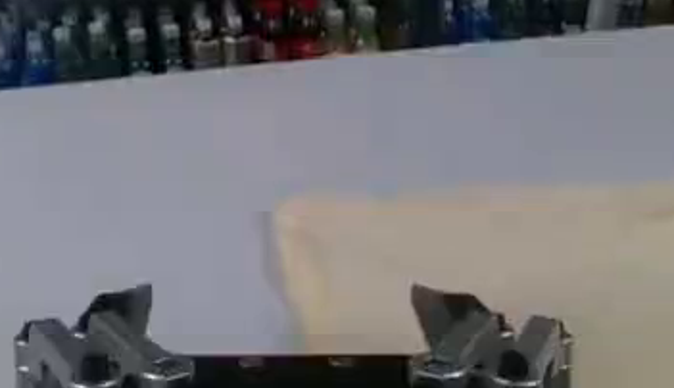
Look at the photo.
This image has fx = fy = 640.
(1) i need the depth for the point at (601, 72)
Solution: 58.9 centimeters
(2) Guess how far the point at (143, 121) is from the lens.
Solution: 49.6 centimeters
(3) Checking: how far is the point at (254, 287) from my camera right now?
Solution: 34.4 centimeters
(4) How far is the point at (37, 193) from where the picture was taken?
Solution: 41.0 centimeters
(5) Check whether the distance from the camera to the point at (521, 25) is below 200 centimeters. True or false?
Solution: true
